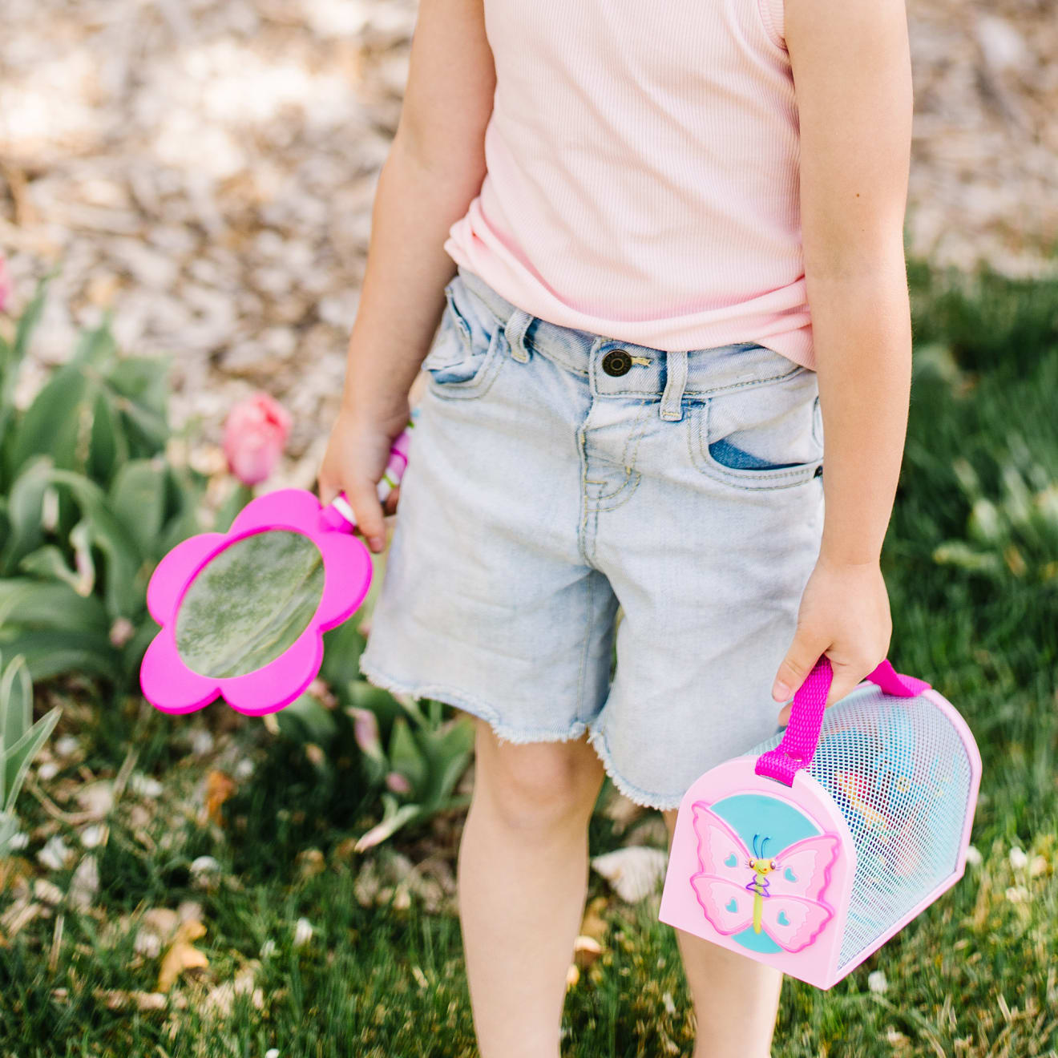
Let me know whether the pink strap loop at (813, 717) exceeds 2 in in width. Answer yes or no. No
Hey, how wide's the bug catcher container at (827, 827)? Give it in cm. 12.0 cm
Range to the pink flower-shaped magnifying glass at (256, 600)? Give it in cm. 102.5 cm
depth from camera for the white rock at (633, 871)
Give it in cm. 127.8 cm
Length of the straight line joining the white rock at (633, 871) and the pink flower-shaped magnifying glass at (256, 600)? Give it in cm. 40.7 cm
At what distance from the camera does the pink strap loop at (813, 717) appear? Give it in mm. 893 mm
